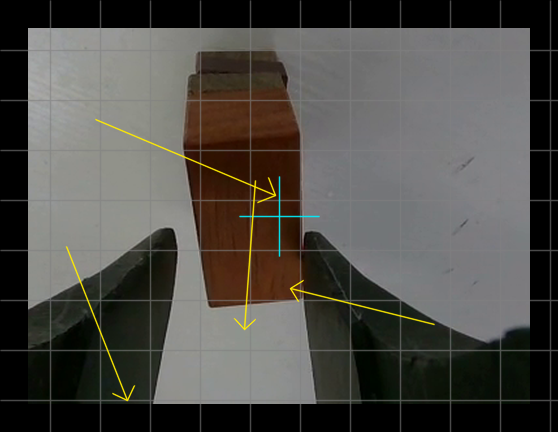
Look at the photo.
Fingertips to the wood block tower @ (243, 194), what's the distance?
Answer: ~0.019 m
